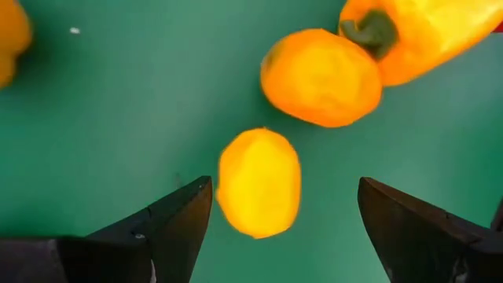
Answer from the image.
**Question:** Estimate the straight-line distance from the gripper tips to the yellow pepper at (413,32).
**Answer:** That's about 116 mm.

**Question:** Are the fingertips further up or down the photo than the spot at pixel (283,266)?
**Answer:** In the photo, the fingertips appear further up.

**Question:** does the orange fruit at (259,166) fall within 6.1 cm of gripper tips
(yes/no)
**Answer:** Yes

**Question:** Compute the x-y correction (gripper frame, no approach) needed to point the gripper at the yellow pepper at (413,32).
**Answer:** It's 78 mm to the right and 66 mm up in the gripper's frame.

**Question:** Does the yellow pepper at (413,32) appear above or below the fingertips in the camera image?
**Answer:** In the camera image, the yellow pepper at (413,32) is above the fingertips.

